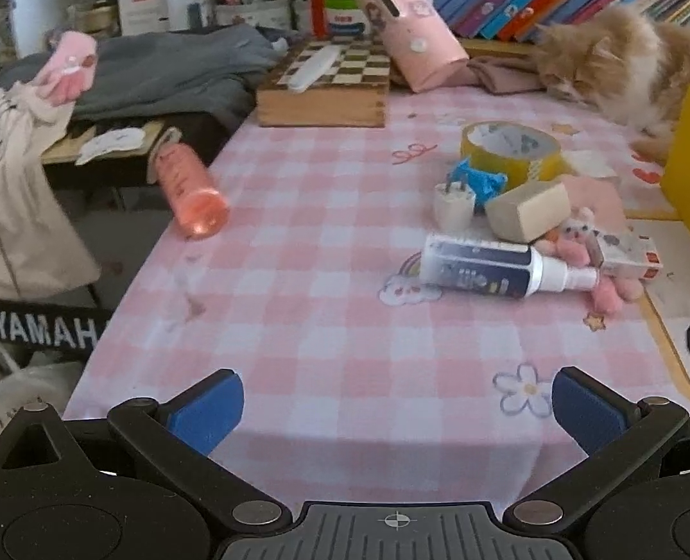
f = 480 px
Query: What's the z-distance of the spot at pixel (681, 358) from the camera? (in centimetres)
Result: about 24.8 cm
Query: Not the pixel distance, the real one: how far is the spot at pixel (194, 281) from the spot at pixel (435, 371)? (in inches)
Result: about 6.9 in
